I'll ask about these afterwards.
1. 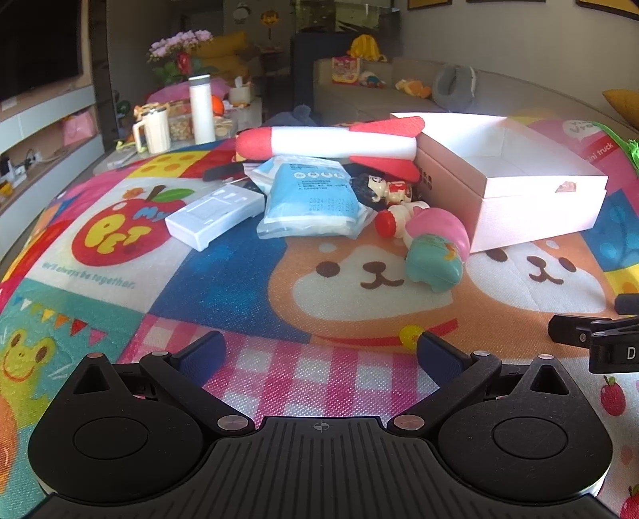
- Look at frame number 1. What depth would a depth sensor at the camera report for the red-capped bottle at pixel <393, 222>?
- Approx. 8.6 inches.
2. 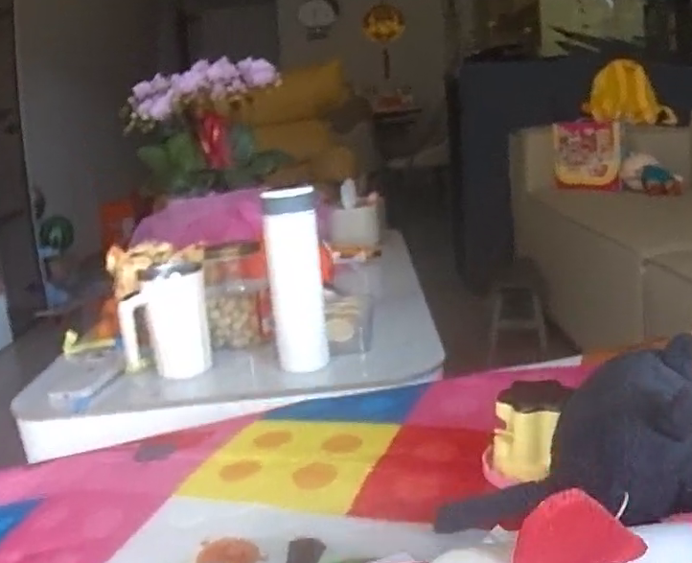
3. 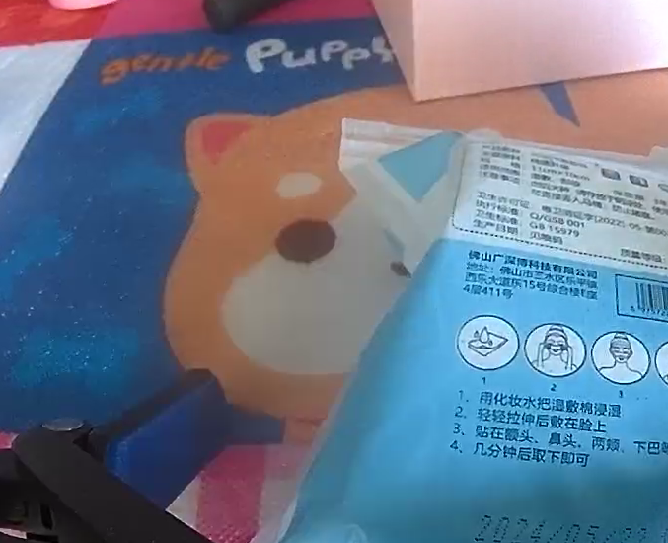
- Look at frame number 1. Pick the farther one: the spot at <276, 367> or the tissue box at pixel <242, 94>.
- The tissue box at pixel <242, 94>.
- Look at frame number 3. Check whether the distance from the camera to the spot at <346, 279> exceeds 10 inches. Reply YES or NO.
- NO.
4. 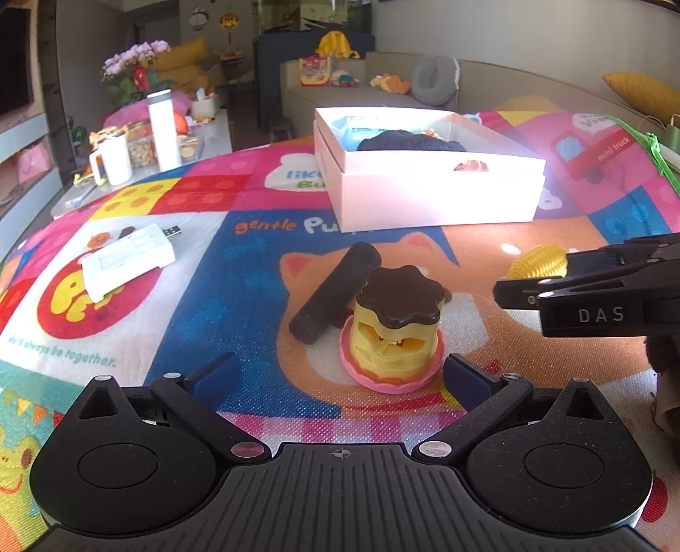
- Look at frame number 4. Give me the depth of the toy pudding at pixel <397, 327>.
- Approx. 4.8 inches.
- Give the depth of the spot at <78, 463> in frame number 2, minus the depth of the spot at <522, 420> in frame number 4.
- 13.6 inches.
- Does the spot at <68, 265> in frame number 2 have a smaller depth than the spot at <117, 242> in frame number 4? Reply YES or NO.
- NO.
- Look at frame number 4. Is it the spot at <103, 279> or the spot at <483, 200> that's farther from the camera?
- The spot at <483, 200>.
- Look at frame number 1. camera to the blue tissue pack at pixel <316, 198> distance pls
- Approx. 8.0 inches.
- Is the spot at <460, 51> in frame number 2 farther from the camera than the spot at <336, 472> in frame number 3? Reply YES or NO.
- YES.
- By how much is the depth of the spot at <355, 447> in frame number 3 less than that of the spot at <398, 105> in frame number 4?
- 47.4 inches.
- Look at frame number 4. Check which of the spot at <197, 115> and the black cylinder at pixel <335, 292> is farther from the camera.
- The spot at <197, 115>.
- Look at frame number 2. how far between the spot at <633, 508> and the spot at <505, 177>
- Approx. 95.1 inches.
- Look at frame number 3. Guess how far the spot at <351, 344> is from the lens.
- Approx. 6.9 inches.
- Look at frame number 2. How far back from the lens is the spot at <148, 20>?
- Approx. 203.5 inches.
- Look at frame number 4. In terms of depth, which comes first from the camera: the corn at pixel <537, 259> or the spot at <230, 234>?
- The corn at pixel <537, 259>.
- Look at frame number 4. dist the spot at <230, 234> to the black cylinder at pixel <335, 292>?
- Approx. 5.0 inches.
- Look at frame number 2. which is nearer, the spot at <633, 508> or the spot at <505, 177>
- The spot at <633, 508>.
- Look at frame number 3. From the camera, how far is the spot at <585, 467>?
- Approx. 3.9 inches.
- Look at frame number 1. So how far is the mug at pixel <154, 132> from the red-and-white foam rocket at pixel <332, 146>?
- Approx. 30.4 inches.
